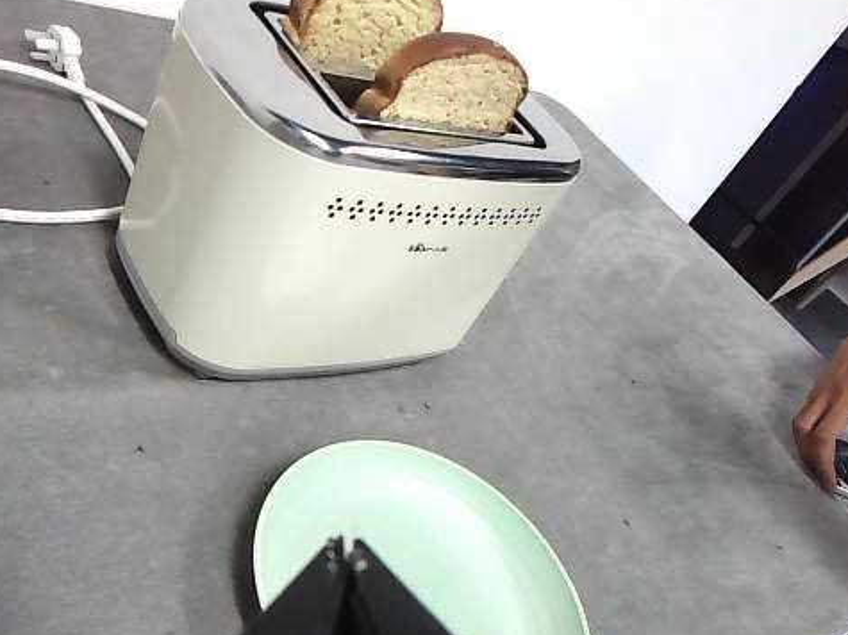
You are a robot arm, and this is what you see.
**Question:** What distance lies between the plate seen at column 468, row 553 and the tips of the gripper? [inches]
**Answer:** approx. 14.3 inches

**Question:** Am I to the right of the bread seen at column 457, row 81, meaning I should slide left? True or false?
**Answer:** false

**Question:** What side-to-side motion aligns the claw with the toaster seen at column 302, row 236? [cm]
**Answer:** left by 2.2 centimeters

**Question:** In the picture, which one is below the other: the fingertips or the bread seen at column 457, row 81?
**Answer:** the fingertips

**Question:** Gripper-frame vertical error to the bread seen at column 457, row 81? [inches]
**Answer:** up by 3.2 inches

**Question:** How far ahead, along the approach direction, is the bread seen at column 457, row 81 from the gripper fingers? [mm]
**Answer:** approx. 341 millimeters

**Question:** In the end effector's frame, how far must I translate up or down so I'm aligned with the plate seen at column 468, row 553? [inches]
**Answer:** down by 7.2 inches

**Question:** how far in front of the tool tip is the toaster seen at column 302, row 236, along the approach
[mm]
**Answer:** approx. 311 millimeters

